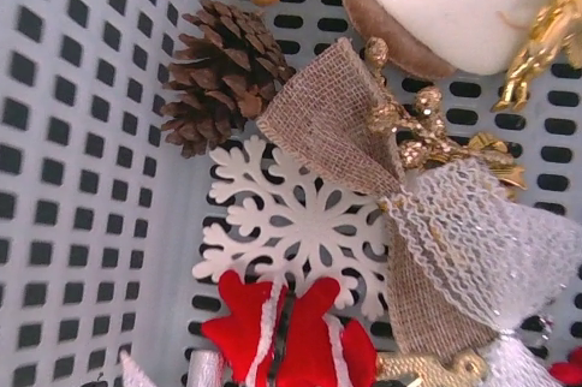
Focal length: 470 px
**Question:** If the photo is revealed on screen with a downward wipe, which of the white snowflake at (300,224) or the pine cone at (223,73) shows up first?
**Answer:** The pine cone.

**Question:** A scanner reads this picture one horizontal line at a time, beginning with the top line. Which of the white snowflake at (300,224) or the pine cone at (223,73) does it reach first?
**Answer:** The pine cone.

